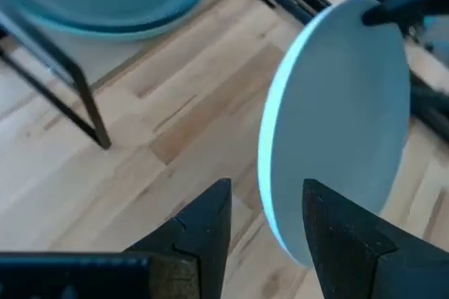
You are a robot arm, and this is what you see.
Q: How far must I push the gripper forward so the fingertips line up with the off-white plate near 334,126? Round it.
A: About 14 cm.
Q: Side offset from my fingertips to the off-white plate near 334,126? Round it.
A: Right by 6 cm.
